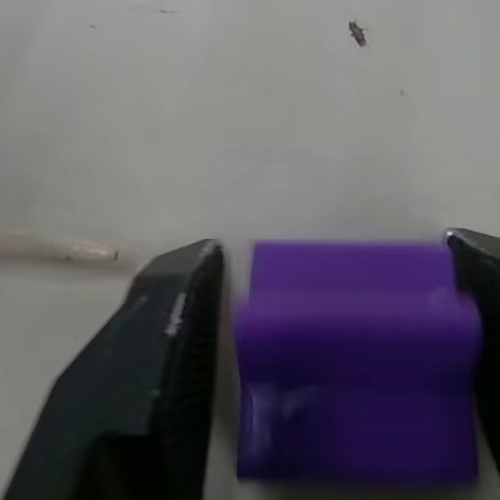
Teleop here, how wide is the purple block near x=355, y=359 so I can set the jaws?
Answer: The purple block near x=355, y=359: about 1.2 in.
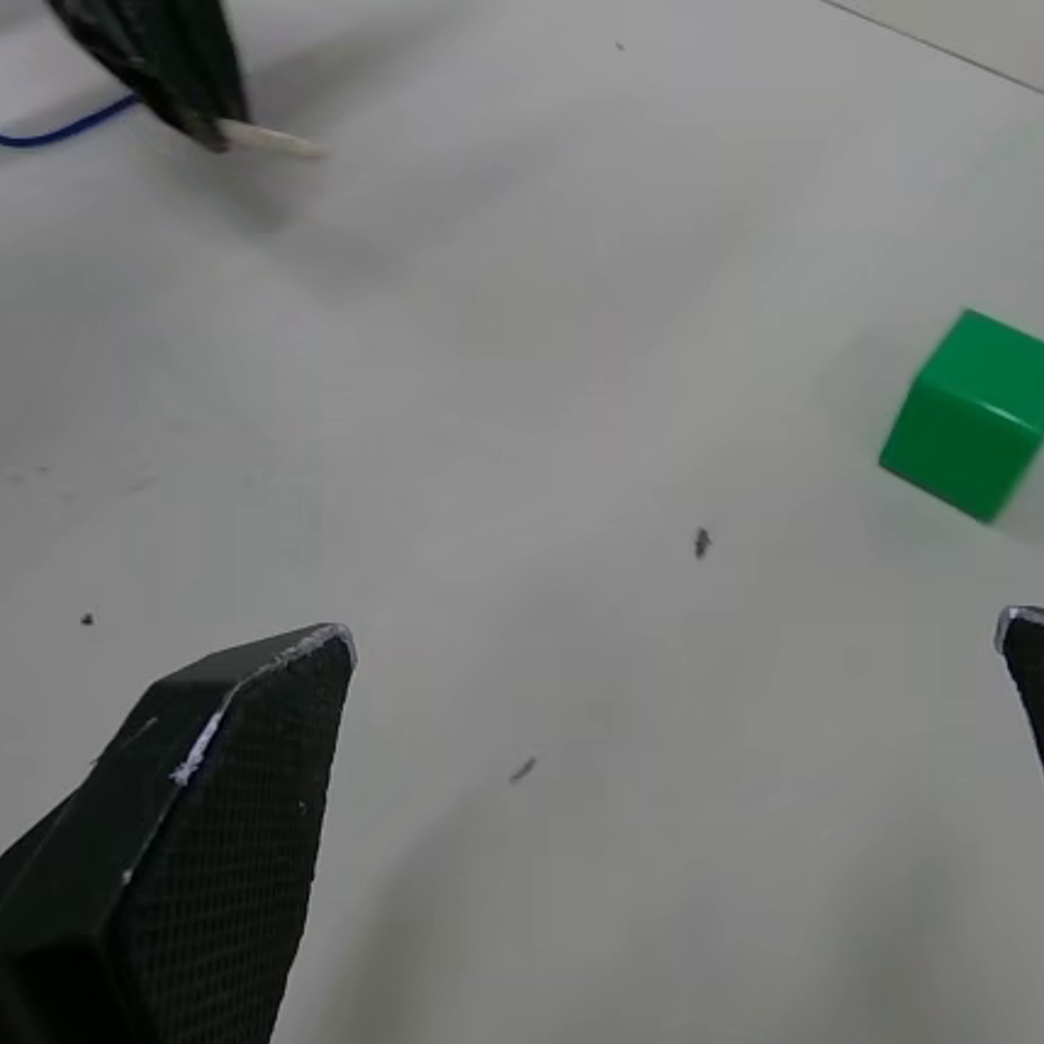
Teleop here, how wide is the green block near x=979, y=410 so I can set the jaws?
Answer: The green block near x=979, y=410: about 1.2 in.
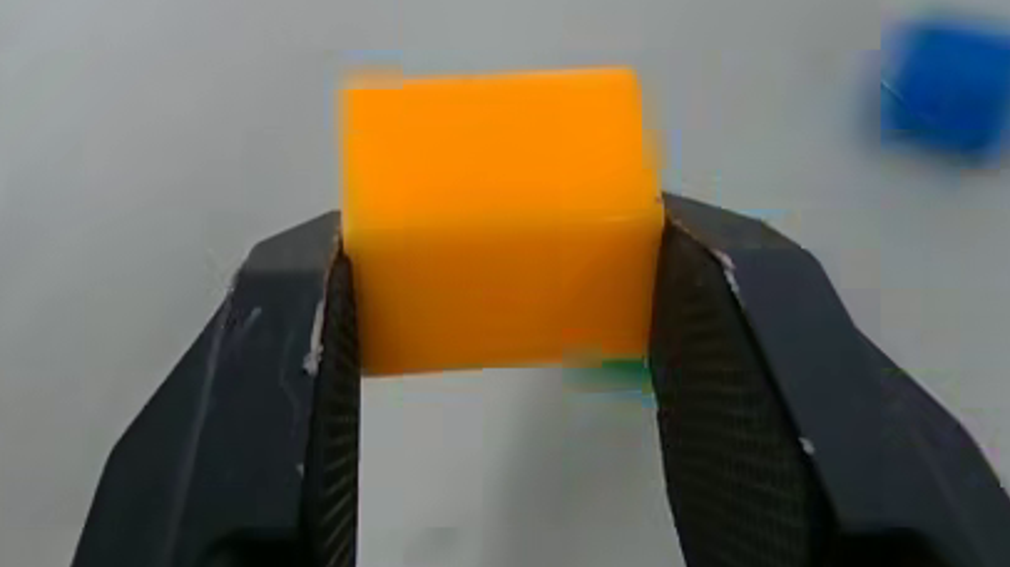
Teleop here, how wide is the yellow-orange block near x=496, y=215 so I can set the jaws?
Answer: The yellow-orange block near x=496, y=215: about 1.1 in.
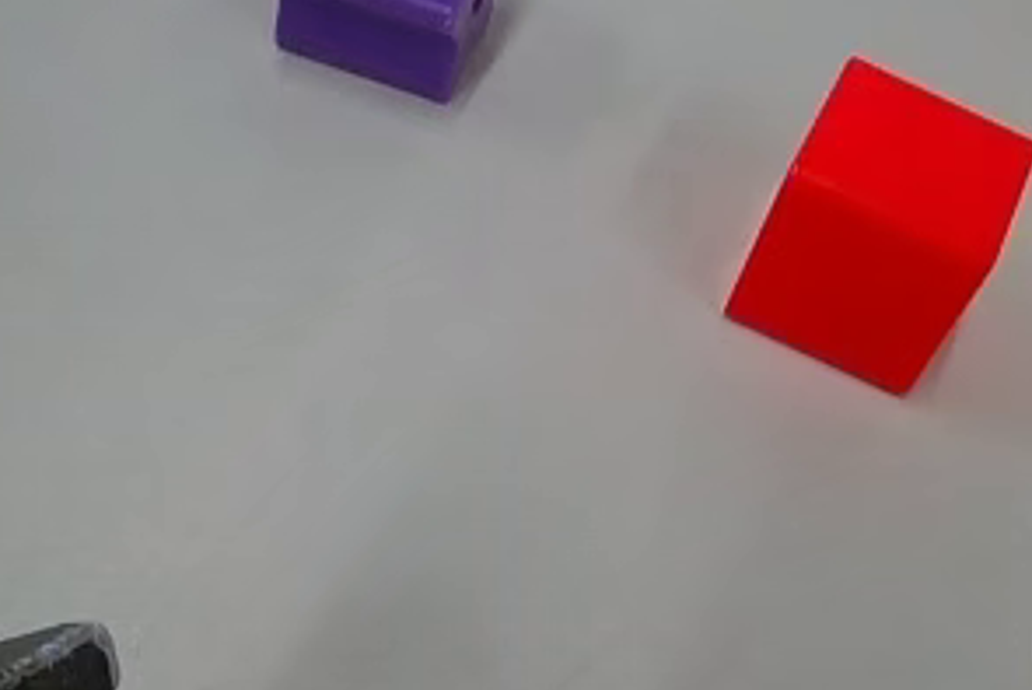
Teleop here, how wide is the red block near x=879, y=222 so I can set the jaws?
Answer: The red block near x=879, y=222: about 1.2 in.
